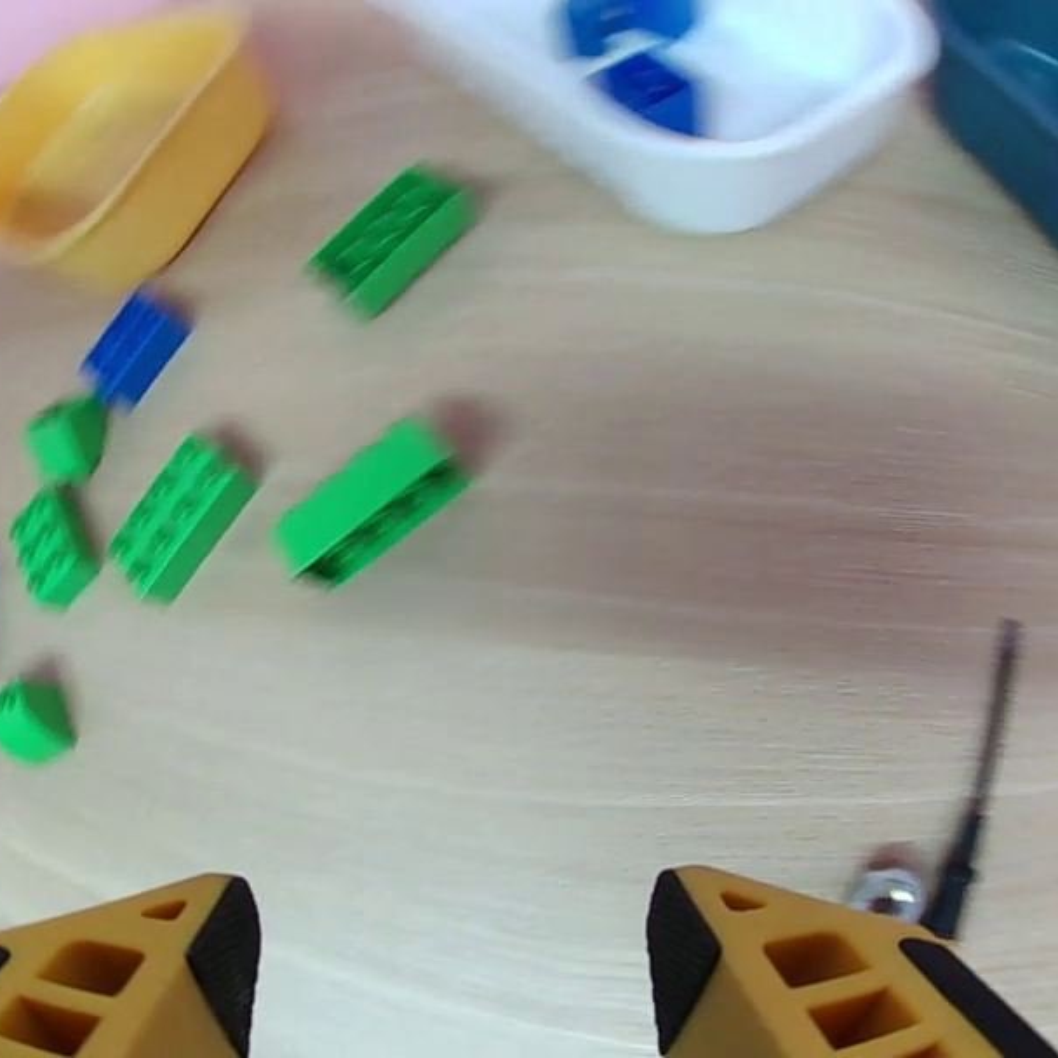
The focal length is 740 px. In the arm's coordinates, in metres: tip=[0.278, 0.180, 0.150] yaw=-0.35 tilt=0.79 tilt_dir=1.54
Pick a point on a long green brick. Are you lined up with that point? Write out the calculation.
Long green brick: at (199, 493)
Going straight down, the gripper lands at: (583, 813)
Error right in the image ≈ -0.137 m
Error up in the image ≈ 0.116 m
Image right, in the arm's axes = (cos(yaw), sin(yaw)) = (cos(-0.35), sin(-0.35)) = (0.939, -0.343)
Image up, in the arm's axes = (-sin(yaw), cos(yaw)) = (0.343, 0.939)
Move = error right × image right + error up × image up = -0.137 × (0.939, -0.343) + 0.116 × (0.343, 0.939) = (-0.089, 0.156) m
Target = tip + move = (0.278, 0.180) + (-0.089, 0.156) = (0.189, 0.336) m
Length of the move = √((-0.089)² + 0.156²) = 0.180 m
Lined up (within 0.02 m)? 0.180 ≥ 0.02, so no
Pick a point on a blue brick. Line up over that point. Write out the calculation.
Blue brick: at (147, 333)
Going straight down, the gripper lands at: (583, 813)
Error right in the image ≈ -0.177 m
Error up in the image ≈ 0.197 m
Image right, in the arm's axes = (cos(yaw), sin(yaw)) = (cos(-0.35), sin(-0.35)) = (0.939, -0.343)
Image up, in the arm's axes = (-sin(yaw), cos(yaw)) = (0.343, 0.939)
Move = error right × image right + error up × image up = -0.177 × (0.939, -0.343) + 0.197 × (0.343, 0.939) = (-0.099, 0.246) m
Target = tip + move = (0.278, 0.180) + (-0.099, 0.246) = (0.179, 0.426) m
Length of the move = √((-0.099)² + 0.246²) = 0.265 m
Lined up already (within 0.02 m)? 0.265 ≥ 0.02, so no
